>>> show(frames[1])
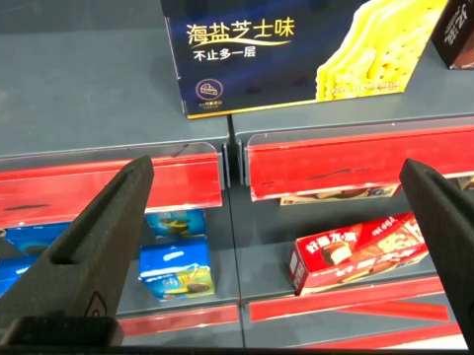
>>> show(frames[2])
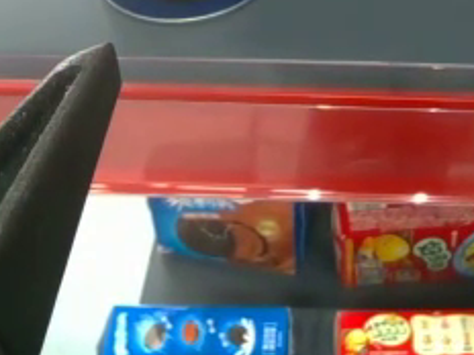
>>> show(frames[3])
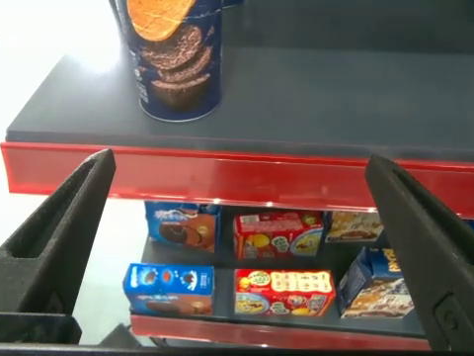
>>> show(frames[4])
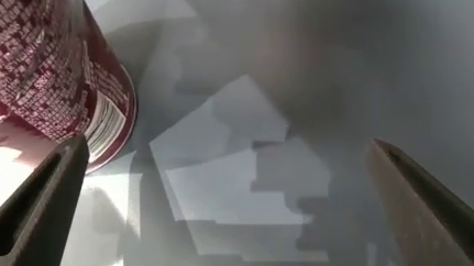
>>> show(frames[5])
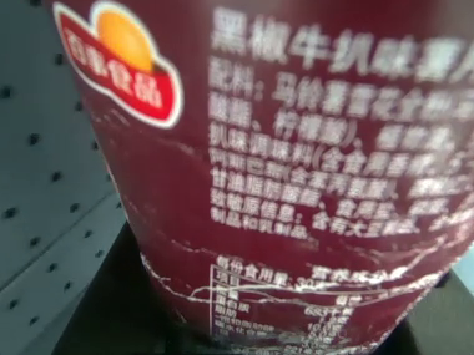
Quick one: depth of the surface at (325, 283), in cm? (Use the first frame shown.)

It's roughly 51.2 cm from the lens.

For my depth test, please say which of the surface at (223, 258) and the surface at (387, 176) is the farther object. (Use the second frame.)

The surface at (223, 258).

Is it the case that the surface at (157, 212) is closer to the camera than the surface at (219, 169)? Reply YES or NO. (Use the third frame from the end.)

NO.

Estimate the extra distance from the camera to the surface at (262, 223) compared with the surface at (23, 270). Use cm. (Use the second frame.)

Depth difference is 46.8 cm.

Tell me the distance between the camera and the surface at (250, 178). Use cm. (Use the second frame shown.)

About 22.9 cm.

